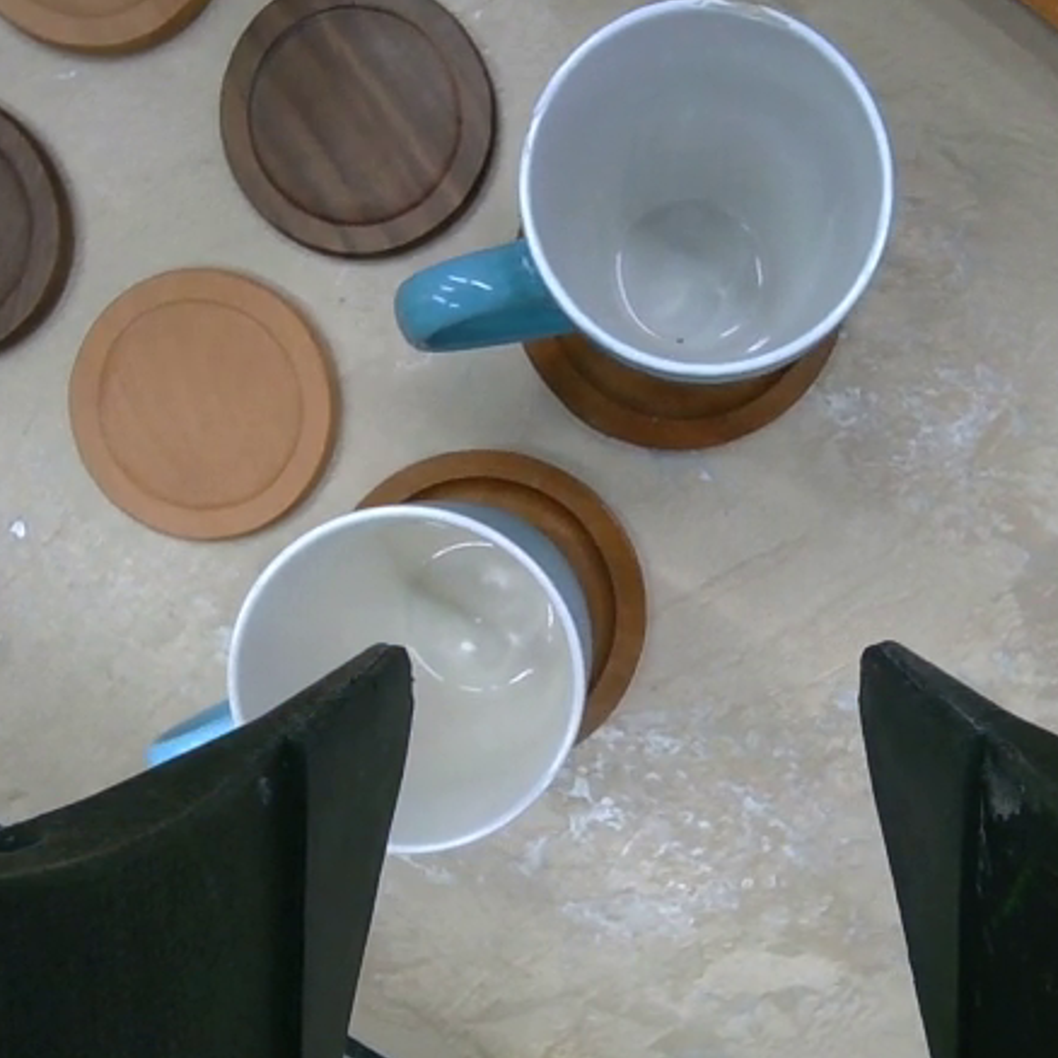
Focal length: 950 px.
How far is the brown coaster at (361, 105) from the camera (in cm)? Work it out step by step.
Actual size ≈ 9.0 cm
Edges: (221, 114), (493, 114)
Apparent size = 493 - 221 = 272 px
Depth = focal length · actual size / apparent size = 950 · 9.0 / 272 = 31.4 cm
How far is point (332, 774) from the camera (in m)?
0.11
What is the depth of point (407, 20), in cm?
30.5
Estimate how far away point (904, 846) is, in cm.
12.5
